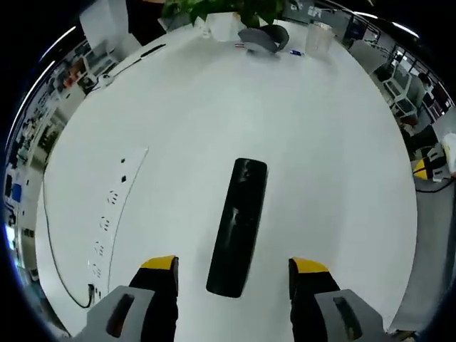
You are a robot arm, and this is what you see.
**Question:** Could you estimate the x, y, z coordinates of the black remote control relative to the camera? I'd like them in inches, and the axes are x right, y down, z forward.
**Answer:** (0.1, 1.6, 5.7)

